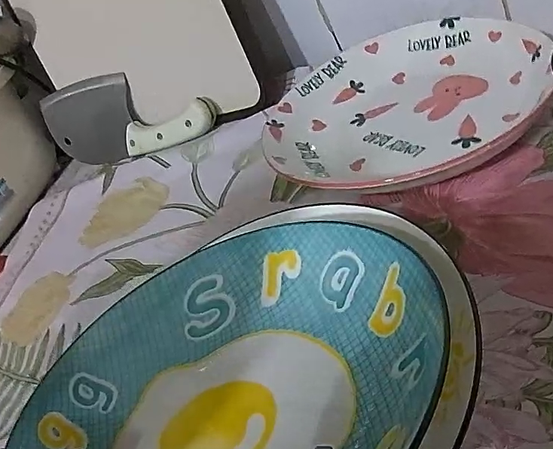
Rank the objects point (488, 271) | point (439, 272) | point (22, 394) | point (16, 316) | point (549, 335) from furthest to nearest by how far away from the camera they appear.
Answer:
point (16, 316) → point (22, 394) → point (488, 271) → point (549, 335) → point (439, 272)

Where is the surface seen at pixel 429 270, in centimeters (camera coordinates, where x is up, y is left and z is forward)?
(-1.4, -5.0, 17.9)

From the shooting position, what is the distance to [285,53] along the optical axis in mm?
507

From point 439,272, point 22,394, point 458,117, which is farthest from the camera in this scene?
point 22,394

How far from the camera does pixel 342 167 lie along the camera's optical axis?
350mm

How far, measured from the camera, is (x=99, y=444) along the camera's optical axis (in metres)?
0.21

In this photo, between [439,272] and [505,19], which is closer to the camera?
[439,272]

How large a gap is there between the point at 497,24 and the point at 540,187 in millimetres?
157

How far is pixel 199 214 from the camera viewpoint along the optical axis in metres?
0.41

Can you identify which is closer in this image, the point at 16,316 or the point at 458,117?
the point at 458,117

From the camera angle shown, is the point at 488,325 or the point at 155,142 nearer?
the point at 488,325

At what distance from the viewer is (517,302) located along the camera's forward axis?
0.734 feet

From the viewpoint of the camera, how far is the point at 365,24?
17.75 inches

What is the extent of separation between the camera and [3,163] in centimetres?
57.8

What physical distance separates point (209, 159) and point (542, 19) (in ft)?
0.94

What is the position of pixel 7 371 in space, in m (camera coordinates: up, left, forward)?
(-0.105, 0.217, 0.400)

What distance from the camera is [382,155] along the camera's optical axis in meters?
0.34

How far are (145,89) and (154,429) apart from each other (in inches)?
15.40

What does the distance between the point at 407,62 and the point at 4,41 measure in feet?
1.40

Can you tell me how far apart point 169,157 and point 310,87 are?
0.505ft

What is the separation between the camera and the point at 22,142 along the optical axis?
1.981 feet

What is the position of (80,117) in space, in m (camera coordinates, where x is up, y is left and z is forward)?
(0.122, 0.214, 0.583)

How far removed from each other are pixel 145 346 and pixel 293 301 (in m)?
0.07
